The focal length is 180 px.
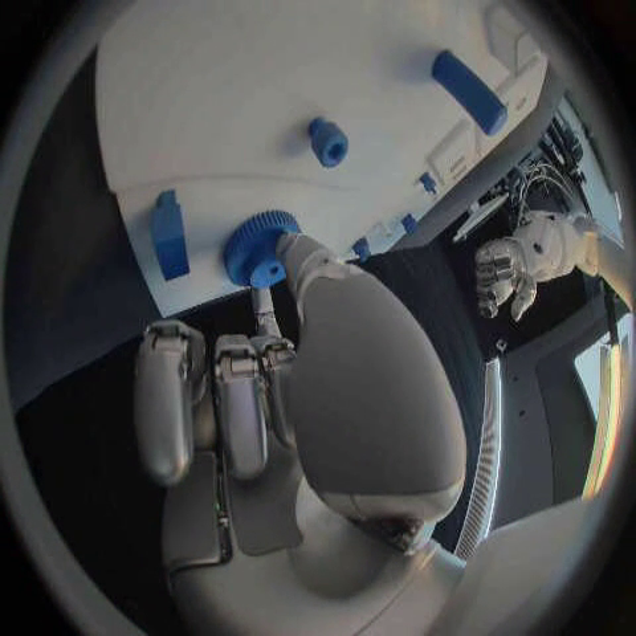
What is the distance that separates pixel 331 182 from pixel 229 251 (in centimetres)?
7.3

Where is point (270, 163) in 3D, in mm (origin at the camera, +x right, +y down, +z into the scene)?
(-17, -51, 63)

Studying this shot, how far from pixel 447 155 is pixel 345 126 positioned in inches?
5.69

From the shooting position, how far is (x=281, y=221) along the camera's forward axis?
10.2 centimetres

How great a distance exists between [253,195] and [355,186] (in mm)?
77

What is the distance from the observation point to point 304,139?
6.0 cm

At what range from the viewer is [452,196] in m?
0.261

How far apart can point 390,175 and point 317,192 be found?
73 mm

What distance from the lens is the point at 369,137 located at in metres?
0.074

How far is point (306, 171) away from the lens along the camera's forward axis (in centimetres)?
7.8

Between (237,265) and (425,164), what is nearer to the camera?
(237,265)

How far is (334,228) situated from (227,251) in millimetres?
103

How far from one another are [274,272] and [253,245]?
0.028 m

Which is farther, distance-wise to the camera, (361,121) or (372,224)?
(372,224)

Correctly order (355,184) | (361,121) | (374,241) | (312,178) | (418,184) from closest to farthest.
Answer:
(361,121), (312,178), (355,184), (418,184), (374,241)

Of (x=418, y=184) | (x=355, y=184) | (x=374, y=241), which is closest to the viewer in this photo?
(x=355, y=184)

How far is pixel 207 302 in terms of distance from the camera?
14.3 centimetres

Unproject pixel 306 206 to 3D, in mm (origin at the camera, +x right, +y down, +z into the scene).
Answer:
(-4, -61, 115)

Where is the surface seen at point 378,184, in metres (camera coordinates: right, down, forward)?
(0.056, -0.090, 0.132)

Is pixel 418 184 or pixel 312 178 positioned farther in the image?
pixel 418 184

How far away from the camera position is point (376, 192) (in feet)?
0.468

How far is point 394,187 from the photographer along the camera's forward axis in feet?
0.489

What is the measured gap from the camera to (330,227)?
158 millimetres
